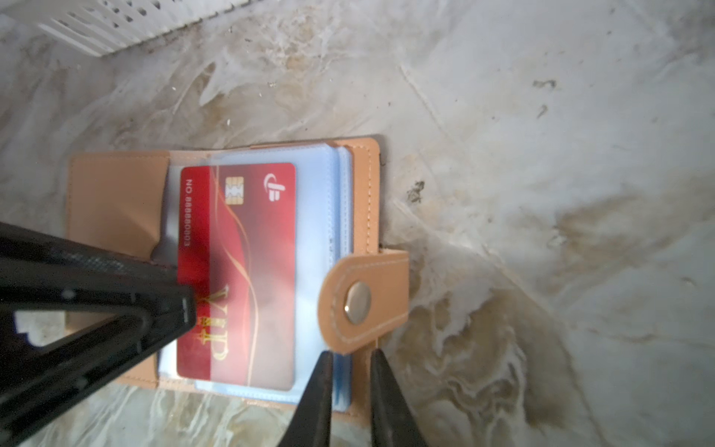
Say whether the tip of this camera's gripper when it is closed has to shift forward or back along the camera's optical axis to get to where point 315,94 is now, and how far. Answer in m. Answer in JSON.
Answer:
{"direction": "forward", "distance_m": 0.017}

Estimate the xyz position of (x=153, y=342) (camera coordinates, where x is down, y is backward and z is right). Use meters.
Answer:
(0.038, -0.086, -0.068)

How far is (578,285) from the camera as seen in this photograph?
8.4cm

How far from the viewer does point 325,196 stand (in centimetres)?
9.6

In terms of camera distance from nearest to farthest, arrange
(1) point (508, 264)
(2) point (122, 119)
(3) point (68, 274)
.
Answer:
1. (3) point (68, 274)
2. (1) point (508, 264)
3. (2) point (122, 119)

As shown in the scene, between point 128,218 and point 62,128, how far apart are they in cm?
9.0

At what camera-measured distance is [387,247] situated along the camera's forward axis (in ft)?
0.330

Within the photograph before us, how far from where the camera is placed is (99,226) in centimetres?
12.4

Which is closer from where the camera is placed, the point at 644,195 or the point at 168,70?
the point at 644,195

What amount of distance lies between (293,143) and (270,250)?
0.152ft

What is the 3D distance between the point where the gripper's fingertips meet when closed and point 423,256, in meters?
0.047

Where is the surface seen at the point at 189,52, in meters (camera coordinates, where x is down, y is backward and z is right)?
(-0.083, -0.131, -0.085)

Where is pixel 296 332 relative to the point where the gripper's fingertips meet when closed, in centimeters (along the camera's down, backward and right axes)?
(-1.1, -0.2, -2.2)

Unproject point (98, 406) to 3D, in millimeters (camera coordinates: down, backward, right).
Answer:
(90, -130, -132)

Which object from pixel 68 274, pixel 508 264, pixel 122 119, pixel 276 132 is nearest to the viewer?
pixel 68 274

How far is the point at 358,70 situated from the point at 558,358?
12.6 cm

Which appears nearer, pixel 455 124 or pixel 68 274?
pixel 68 274

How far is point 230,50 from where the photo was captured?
0.125 meters

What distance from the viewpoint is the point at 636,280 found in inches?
3.18

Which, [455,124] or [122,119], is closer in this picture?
[455,124]

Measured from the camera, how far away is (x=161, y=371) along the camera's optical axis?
0.117m

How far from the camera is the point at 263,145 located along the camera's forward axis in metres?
0.117

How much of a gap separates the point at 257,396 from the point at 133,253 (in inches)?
3.34

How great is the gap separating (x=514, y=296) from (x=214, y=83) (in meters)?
0.160

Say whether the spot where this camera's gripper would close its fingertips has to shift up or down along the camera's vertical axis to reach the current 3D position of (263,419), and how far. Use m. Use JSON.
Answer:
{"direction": "down", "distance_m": 0.029}

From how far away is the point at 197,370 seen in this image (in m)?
0.105

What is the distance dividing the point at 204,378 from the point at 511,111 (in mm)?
157
